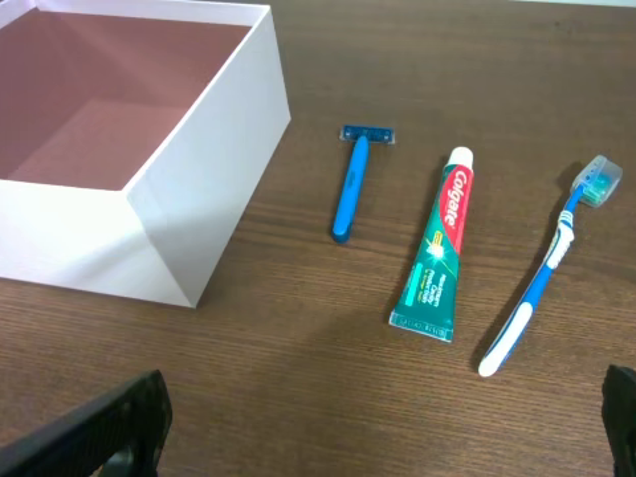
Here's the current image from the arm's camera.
1. Looking at this wrist camera image, in which direction, left or right, would the toothpaste tube at <424, 310> have to be shifted to sit in line with the gripper?
left
2. To be horizontally centred in the wrist-camera photo, does the toothbrush at <595, 183> need to move right or left?
left
3. Pick the blue razor at <366, 134> as your reference: is the toothbrush at <595, 183> to the left or to the right in the frame?
right
4. In this photo, which way must the toothbrush at <595, 183> travel vertically to reach the toothpaste tube at <424, 310>: up or down?
down
